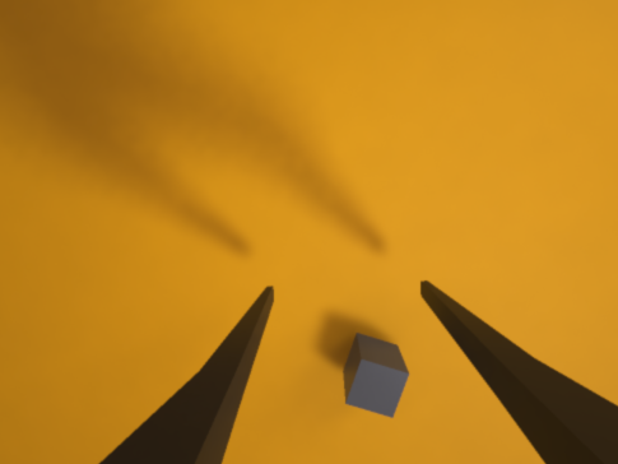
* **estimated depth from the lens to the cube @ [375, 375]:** 133 mm
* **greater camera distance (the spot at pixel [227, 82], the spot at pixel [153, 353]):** the spot at pixel [153, 353]
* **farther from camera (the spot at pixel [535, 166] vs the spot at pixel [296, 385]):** the spot at pixel [296, 385]
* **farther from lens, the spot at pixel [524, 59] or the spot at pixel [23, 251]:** the spot at pixel [23, 251]
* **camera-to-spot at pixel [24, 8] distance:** 132 mm
